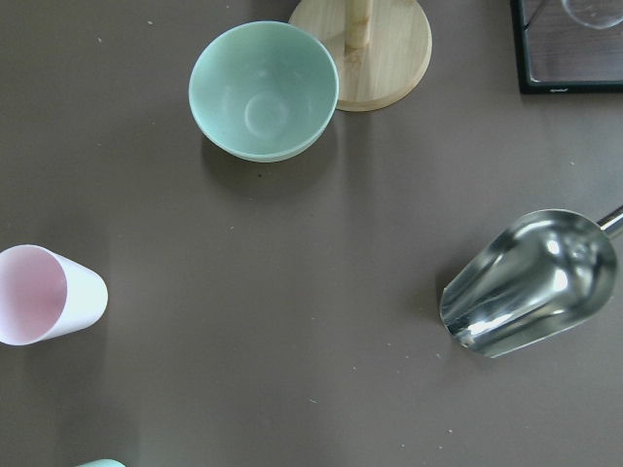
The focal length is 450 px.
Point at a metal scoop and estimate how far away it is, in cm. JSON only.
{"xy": [543, 276], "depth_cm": 38.2}
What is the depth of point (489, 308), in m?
0.387
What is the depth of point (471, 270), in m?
0.389
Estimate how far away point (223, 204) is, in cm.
44.1
